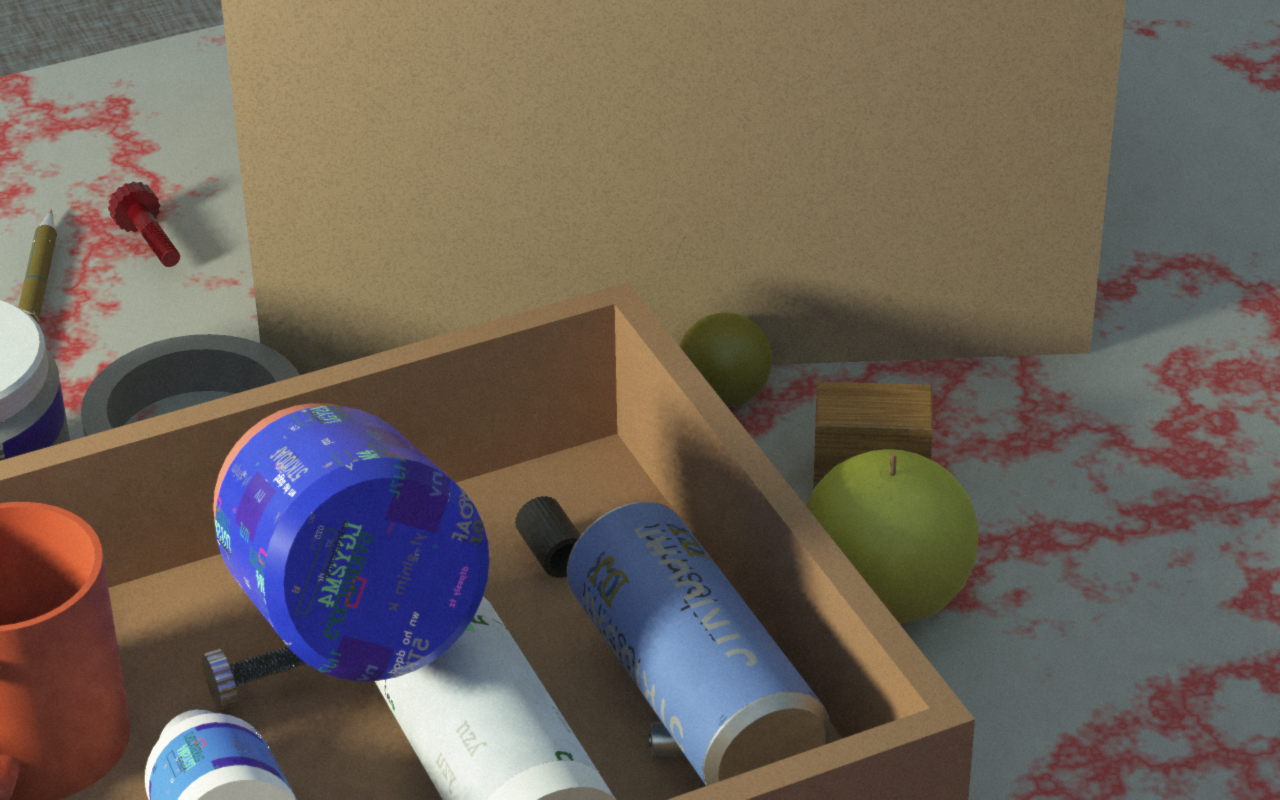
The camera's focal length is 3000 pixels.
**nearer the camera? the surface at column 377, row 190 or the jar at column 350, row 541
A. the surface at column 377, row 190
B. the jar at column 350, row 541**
B

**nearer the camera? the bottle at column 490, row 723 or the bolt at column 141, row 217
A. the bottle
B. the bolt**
A

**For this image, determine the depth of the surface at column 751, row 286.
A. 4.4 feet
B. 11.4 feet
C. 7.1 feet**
A

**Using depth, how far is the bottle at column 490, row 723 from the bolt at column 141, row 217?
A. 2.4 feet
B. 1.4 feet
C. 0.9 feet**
B

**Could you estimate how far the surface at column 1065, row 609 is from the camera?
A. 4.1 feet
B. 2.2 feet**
A

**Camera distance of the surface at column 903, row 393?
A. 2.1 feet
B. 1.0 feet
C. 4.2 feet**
C

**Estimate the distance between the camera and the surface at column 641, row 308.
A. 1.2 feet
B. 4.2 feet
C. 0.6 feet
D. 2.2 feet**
B

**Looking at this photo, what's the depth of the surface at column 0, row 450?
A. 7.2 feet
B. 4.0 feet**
B

